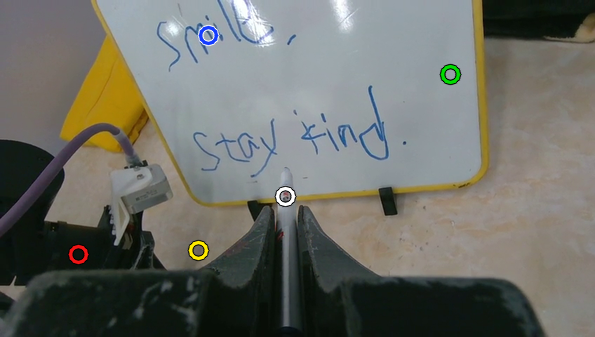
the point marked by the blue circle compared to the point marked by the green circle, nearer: the point marked by the green circle
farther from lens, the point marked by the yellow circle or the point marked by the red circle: the point marked by the yellow circle
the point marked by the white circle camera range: 15.9 cm
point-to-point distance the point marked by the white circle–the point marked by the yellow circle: 29.5 cm
